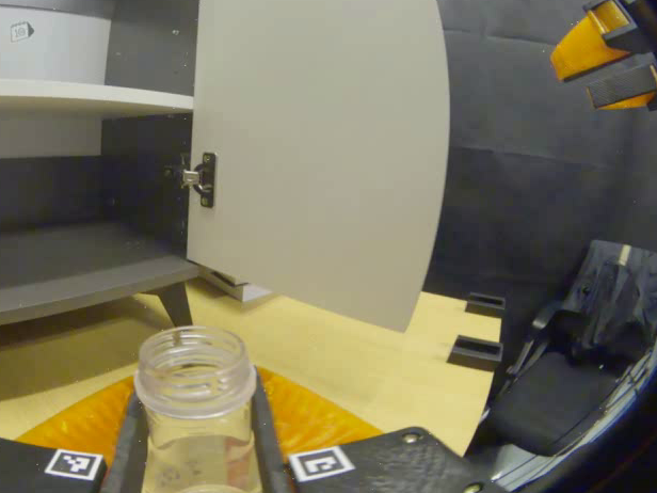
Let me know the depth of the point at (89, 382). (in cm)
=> about 31.7 cm
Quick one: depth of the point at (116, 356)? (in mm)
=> about 384 mm
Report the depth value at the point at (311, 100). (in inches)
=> about 11.0 in
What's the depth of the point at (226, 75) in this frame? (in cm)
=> about 30.7 cm
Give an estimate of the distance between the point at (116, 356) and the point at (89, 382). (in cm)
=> about 7.1 cm
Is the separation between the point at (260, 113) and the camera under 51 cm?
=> yes
